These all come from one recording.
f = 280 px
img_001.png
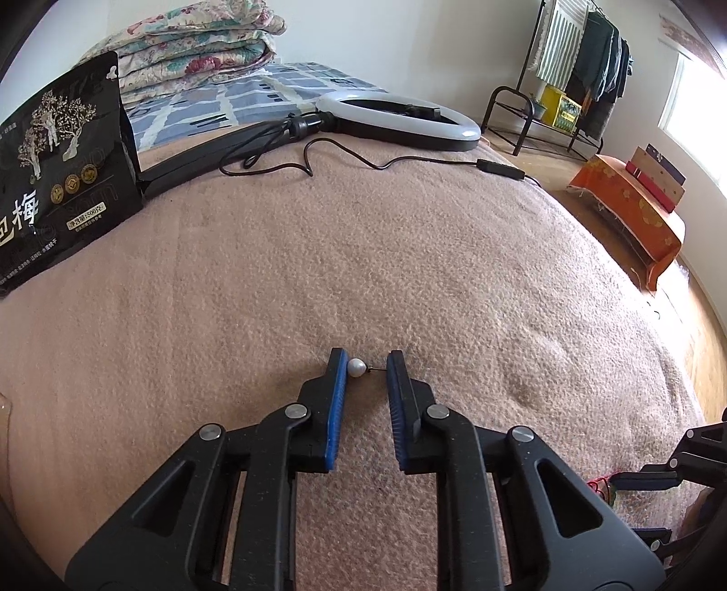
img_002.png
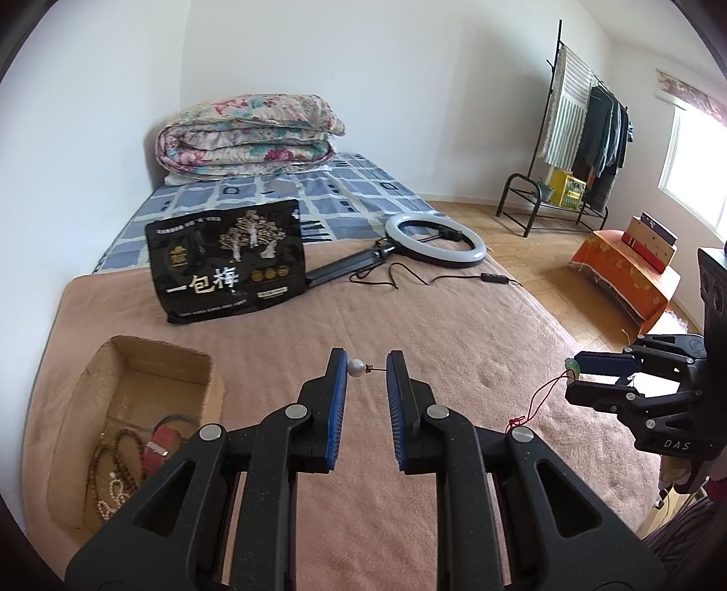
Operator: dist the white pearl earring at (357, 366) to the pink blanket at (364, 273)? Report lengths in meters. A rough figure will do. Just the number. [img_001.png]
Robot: 0.06
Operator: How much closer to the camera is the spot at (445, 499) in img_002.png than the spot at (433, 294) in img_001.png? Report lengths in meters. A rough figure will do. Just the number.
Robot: 0.11
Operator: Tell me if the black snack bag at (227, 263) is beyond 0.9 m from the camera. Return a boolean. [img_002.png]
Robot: False
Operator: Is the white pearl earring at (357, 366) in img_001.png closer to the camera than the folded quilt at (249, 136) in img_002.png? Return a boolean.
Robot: True
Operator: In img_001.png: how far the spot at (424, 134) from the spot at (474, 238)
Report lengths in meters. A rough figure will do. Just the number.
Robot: 0.17
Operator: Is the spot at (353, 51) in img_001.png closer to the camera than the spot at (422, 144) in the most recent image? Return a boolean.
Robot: True
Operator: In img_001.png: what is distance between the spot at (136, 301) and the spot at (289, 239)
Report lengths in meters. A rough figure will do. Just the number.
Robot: 0.11
